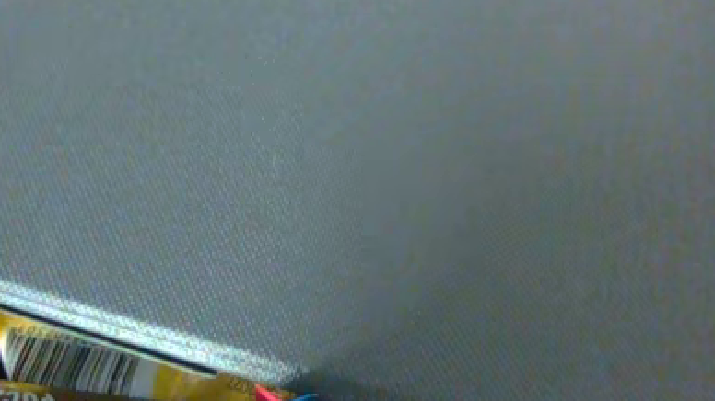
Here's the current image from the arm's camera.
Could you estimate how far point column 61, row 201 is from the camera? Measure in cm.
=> 10.4cm
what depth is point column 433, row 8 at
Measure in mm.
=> 130mm
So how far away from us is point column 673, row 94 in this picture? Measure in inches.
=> 5.0in
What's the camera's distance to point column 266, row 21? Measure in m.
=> 0.125m
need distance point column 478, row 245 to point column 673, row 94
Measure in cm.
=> 5.4cm
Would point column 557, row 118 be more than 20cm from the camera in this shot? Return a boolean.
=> False
